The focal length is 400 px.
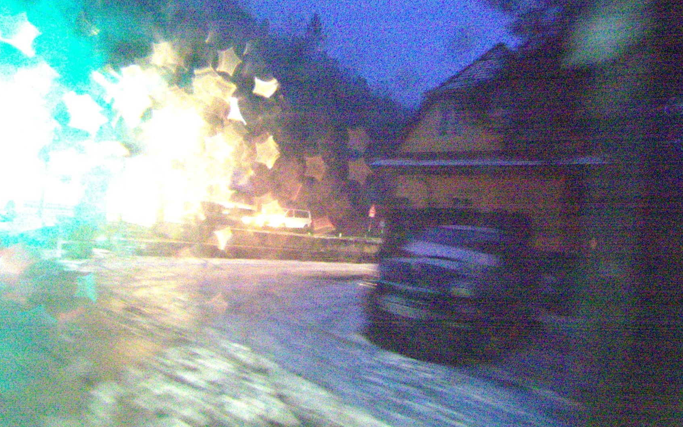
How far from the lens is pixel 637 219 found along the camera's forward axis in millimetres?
9776

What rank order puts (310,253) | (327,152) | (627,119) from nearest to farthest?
(627,119)
(310,253)
(327,152)

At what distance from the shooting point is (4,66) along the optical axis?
7640 millimetres

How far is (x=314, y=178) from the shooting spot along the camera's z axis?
5285 cm

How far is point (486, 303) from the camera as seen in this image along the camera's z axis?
4.57 metres

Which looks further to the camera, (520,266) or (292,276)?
(292,276)

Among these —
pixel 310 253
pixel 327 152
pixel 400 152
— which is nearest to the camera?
pixel 400 152

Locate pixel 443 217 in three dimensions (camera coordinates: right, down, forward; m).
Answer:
(2.68, 0.11, 10.41)

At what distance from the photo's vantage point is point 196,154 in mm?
43257

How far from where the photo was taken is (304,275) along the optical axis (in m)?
11.6

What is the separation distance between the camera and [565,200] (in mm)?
11169

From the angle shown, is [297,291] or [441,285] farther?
[297,291]

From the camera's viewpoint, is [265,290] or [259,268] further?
[259,268]

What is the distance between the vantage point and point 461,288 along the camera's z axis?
476 centimetres

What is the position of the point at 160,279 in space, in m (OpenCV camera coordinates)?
(-3.75, 1.32, 8.13)

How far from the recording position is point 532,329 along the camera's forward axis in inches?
269

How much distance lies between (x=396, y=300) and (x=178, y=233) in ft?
55.1

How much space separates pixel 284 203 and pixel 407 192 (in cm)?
4291

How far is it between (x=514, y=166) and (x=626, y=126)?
968 centimetres

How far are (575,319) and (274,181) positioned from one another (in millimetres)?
55799

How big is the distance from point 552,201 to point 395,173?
4880 mm

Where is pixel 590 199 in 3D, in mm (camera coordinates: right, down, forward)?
(8219, -437, 13185)

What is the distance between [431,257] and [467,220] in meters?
4.97
